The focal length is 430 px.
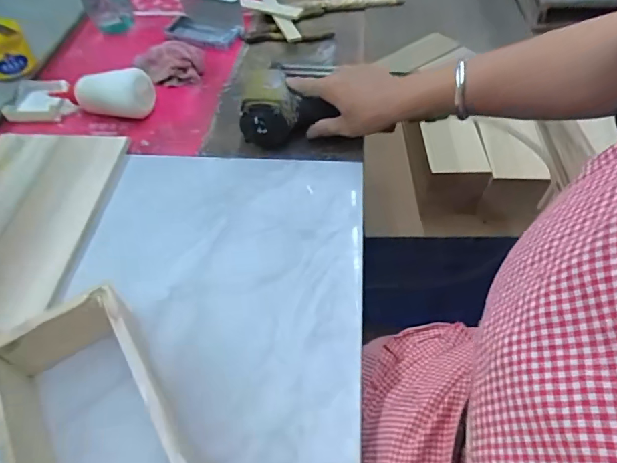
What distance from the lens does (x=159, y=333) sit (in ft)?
1.263

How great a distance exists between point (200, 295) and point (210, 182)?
15.3 cm

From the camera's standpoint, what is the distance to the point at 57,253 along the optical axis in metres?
0.506

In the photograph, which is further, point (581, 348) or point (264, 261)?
point (264, 261)

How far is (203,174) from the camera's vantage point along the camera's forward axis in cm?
51.5

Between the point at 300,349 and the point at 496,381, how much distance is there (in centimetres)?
22.2

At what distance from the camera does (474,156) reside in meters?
0.715

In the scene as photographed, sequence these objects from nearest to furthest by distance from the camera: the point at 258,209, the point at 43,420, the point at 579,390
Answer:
1. the point at 579,390
2. the point at 43,420
3. the point at 258,209

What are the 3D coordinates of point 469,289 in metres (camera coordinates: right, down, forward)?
(0.313, 0.112, 0.836)

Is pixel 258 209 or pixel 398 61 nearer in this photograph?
pixel 258 209

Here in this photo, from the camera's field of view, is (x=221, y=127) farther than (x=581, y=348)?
Yes

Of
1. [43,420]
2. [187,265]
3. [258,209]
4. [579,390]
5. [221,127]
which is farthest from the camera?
[221,127]

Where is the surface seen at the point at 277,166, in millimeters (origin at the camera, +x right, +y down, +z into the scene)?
(-38, -78, 518)

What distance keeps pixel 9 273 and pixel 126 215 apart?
6.08 inches

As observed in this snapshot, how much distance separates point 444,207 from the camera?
78.7 centimetres

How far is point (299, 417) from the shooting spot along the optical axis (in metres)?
0.345

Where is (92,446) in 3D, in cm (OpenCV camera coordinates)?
(-17.0, 16.9, 33.9)

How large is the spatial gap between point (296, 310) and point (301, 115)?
0.253 metres

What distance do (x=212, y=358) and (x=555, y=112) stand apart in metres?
0.386

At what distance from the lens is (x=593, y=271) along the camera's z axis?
6.10 inches

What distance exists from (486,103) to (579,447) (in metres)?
0.357

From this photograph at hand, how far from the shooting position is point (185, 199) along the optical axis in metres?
0.492

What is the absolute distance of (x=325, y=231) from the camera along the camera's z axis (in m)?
0.453
